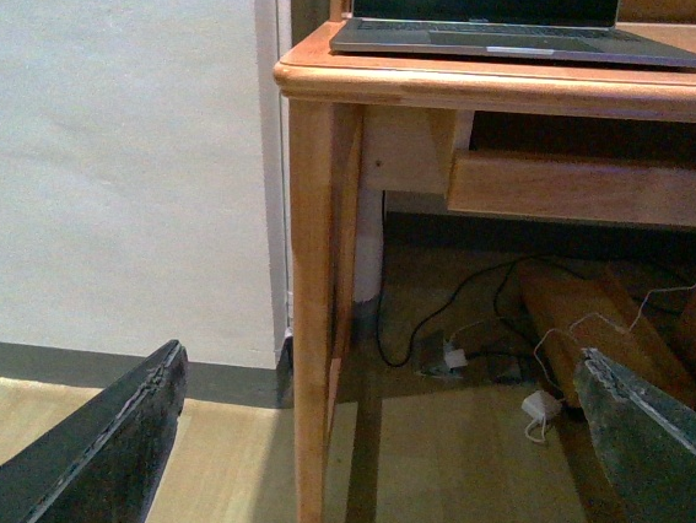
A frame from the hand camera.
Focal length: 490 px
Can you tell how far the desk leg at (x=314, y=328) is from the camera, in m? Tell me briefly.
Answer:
The camera is 0.510 m from the desk leg at (x=314, y=328).
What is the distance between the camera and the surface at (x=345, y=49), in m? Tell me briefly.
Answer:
The camera is 0.424 m from the surface at (x=345, y=49).
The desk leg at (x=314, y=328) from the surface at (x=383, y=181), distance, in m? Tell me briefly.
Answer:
The distance is about 0.395 m.
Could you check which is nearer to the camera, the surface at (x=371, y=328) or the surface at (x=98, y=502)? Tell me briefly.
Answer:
The surface at (x=98, y=502), I think.
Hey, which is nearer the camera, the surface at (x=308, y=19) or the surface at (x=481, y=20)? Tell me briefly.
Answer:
It looks like the surface at (x=481, y=20) is nearer.
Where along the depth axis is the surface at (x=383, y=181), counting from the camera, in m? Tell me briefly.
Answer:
Close to 0.834 m.
